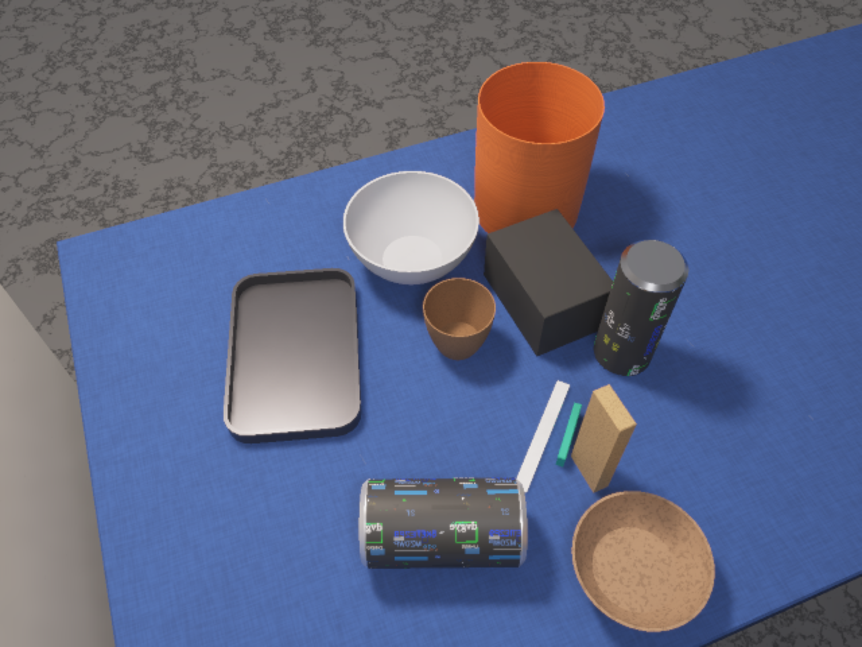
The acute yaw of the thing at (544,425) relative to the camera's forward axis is 25 degrees.
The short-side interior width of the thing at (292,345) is 11.0 cm.
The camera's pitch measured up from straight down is 35 degrees.
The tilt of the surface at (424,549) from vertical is 35 degrees.
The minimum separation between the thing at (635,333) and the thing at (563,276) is 0.4 cm.
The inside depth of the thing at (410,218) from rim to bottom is 5.8 cm.
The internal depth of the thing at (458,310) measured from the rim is 5.2 cm.
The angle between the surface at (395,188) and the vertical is 19 degrees.
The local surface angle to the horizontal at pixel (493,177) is 89 degrees.
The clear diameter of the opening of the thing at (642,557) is 10.0 cm.
